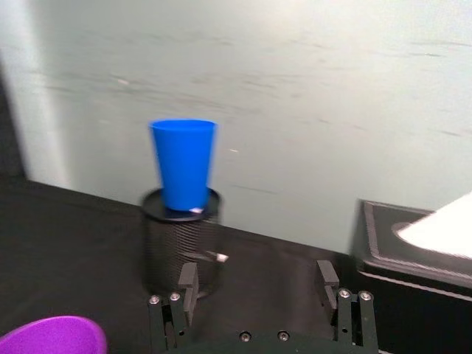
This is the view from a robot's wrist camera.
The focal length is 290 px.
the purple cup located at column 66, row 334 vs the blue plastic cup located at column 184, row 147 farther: the blue plastic cup
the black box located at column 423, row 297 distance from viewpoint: 21.3 centimetres
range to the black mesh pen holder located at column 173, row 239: 27.3 centimetres
